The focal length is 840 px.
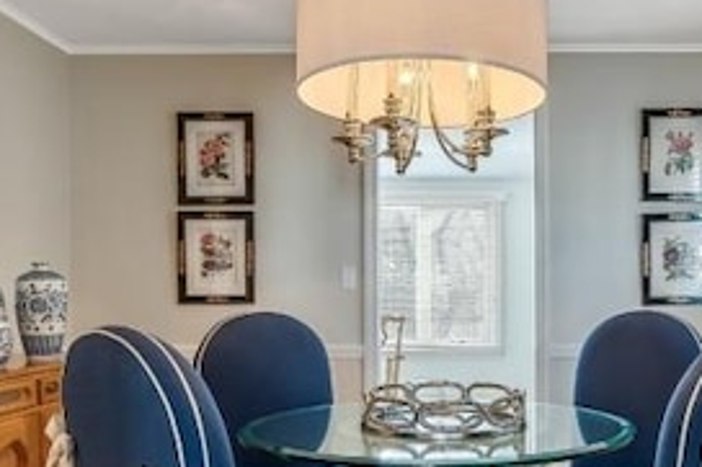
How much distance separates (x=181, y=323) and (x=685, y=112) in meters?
2.60

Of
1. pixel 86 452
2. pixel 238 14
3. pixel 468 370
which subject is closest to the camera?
pixel 86 452

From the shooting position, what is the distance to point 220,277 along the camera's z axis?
13.4 feet

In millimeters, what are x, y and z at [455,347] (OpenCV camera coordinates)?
(811, 873, 6327)

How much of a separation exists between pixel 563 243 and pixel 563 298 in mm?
259

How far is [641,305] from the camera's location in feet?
12.6

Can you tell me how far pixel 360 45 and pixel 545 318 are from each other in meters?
2.40

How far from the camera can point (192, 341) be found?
13.5ft

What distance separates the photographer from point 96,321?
4167 mm

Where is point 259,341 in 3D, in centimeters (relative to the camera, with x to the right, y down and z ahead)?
(-28, 35, 268)

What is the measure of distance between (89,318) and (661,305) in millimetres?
2721

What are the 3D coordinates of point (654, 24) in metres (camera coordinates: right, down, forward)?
(1.34, -0.92, 3.66)

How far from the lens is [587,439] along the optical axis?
1816 mm

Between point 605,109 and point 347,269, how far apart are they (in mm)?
1450

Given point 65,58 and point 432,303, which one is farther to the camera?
point 432,303

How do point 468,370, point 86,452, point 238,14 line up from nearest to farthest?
1. point 86,452
2. point 238,14
3. point 468,370

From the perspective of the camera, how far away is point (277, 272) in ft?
13.4

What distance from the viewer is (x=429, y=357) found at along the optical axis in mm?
6376

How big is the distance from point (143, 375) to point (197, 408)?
0.11m

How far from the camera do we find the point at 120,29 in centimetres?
398

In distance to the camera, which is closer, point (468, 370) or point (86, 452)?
point (86, 452)

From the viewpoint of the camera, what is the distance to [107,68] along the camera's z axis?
4.24 metres
